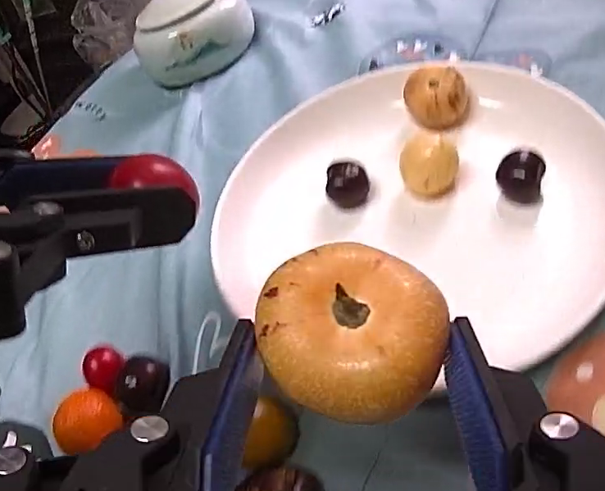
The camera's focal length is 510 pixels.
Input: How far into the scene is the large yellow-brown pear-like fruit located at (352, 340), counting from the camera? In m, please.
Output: About 0.104 metres.
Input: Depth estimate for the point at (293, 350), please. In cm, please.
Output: Its depth is about 10.7 centimetres.
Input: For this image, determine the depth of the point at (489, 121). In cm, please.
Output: The depth is 32.7 centimetres.
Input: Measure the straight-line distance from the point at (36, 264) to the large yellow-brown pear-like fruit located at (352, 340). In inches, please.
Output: They're about 2.8 inches apart.
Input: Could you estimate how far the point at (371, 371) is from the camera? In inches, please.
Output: About 4.0 inches from the camera.
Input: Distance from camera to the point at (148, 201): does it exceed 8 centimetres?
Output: Yes.
